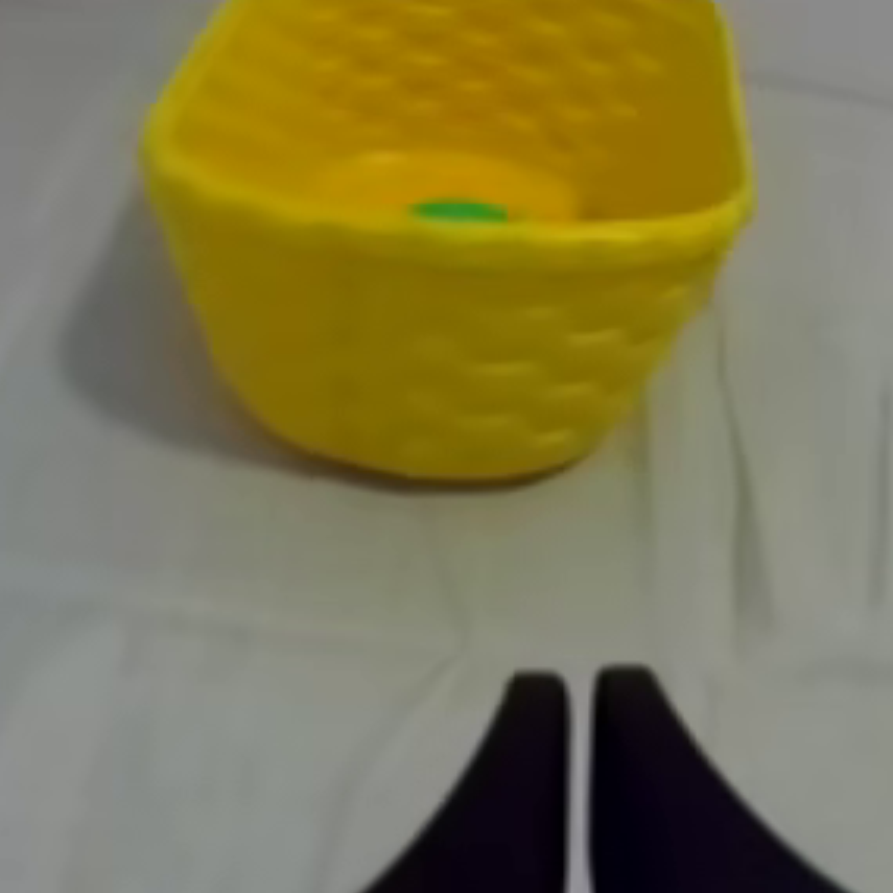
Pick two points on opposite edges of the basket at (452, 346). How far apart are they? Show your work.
Physical size ≈ 18.2 cm
Edge pixels: (144, 175), (737, 234)
Size in pixels = √((737 - 144)² + (234 - 175)²) = 596 px
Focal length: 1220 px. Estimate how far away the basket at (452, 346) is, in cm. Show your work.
Depth = focal length · physical size / size in pixels = 1220 · 18.2 / 596 = 37.3 cm
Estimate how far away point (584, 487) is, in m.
0.444
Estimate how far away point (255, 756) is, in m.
0.349
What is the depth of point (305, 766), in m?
0.350
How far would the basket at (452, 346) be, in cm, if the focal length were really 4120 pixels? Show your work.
Depth = focal length · physical size / size in pixels = 4120 · 18.2 / 596 = 125.8 cm
